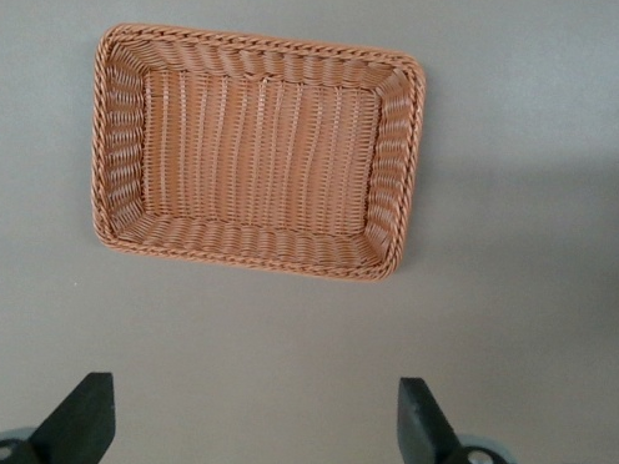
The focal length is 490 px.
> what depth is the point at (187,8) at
0.537 metres
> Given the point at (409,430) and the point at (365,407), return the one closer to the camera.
the point at (409,430)
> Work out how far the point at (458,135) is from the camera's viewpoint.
0.563 metres
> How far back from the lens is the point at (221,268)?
0.598 metres
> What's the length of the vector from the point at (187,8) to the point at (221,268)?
0.308 metres
